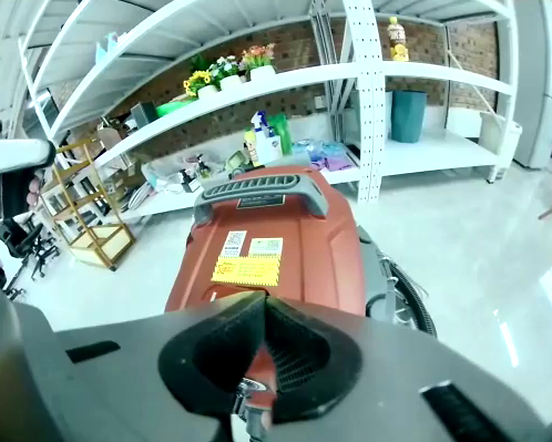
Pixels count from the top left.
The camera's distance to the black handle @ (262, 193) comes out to 5.7 in.
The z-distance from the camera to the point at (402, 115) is 27.5 in.
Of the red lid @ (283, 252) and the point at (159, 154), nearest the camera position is the red lid @ (283, 252).
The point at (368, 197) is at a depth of 30.3 in.
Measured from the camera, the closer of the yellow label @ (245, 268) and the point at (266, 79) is the yellow label @ (245, 268).
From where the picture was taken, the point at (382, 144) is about 23.7 in away.
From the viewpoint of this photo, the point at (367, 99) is 19.5 in away.
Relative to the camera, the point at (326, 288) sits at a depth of 5.2 in.
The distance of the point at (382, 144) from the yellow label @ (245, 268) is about 29.6 in.
